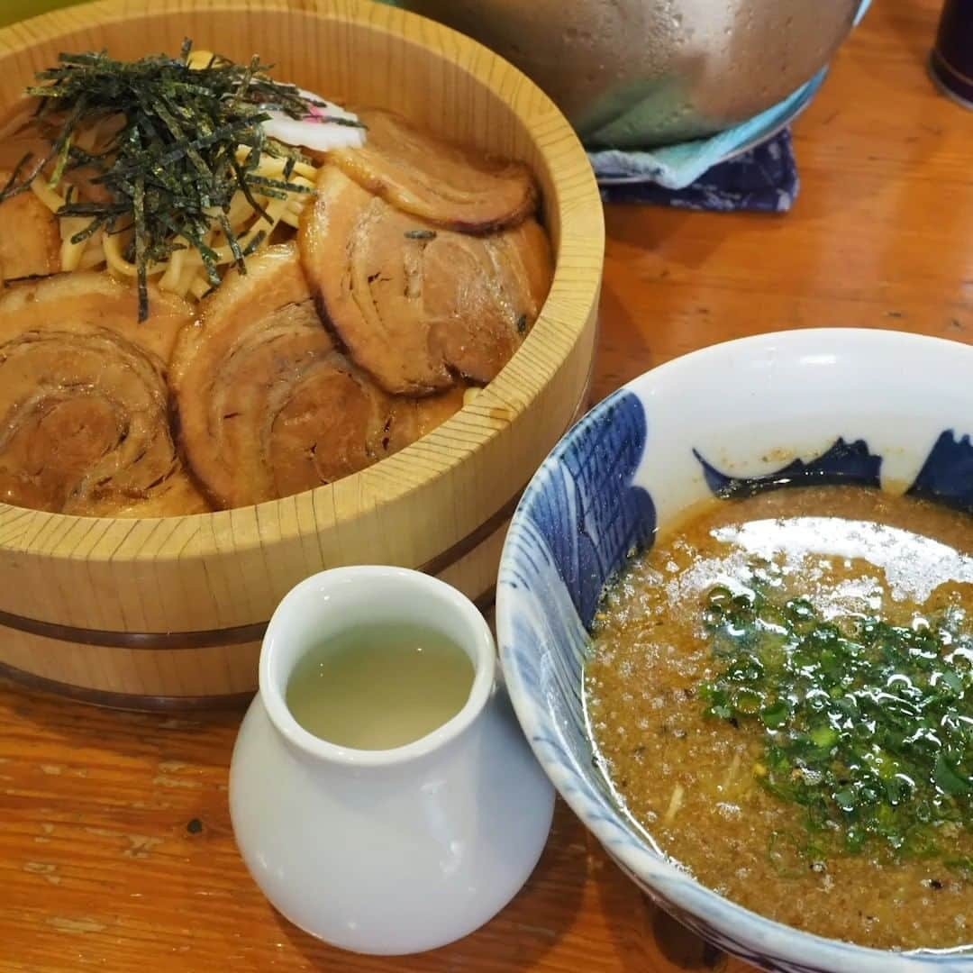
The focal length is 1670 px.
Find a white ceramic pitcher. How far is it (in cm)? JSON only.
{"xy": [393, 801], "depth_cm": 38.5}
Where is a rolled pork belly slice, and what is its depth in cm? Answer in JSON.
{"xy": [281, 391], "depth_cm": 47.0}
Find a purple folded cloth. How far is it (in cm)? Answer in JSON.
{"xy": [728, 183], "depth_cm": 63.8}
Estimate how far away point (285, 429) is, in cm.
47.0
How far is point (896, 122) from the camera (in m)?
0.69
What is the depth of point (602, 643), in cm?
42.8
